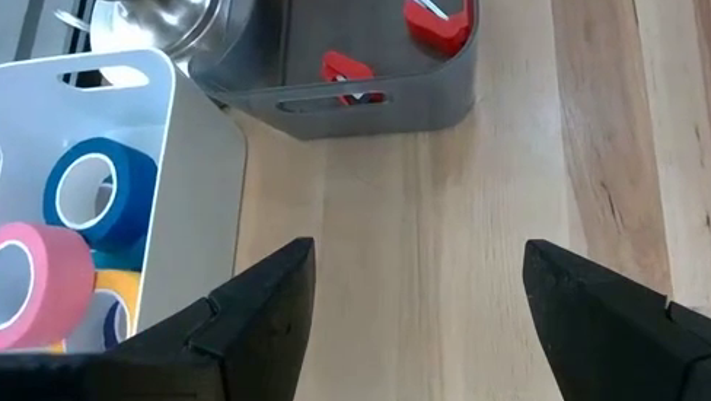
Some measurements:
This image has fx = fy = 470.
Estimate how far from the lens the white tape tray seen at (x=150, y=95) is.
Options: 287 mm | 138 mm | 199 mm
287 mm
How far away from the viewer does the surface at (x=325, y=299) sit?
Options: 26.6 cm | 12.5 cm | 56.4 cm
26.6 cm
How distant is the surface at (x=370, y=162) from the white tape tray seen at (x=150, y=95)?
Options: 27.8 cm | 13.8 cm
13.8 cm
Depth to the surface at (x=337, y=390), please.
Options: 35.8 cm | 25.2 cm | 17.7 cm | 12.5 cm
25.2 cm
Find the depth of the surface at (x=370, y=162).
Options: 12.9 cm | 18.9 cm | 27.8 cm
27.8 cm
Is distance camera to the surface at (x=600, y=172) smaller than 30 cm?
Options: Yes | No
Yes
